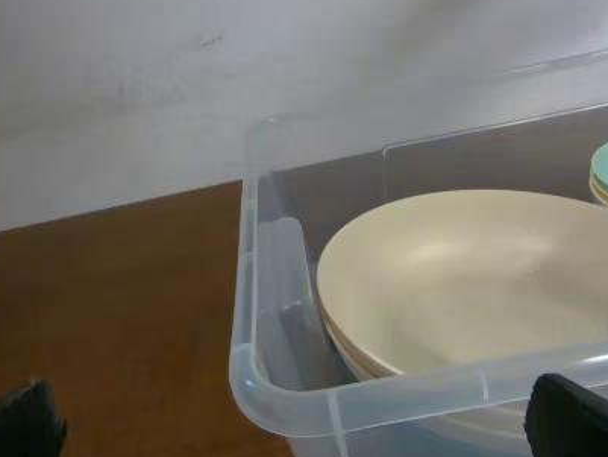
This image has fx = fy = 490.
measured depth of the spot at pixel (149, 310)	16.5 inches.
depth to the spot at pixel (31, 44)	20.9 inches.
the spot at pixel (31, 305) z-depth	18.1 inches.
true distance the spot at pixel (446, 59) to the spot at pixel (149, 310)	17.1 inches.
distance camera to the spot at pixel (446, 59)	22.9 inches.
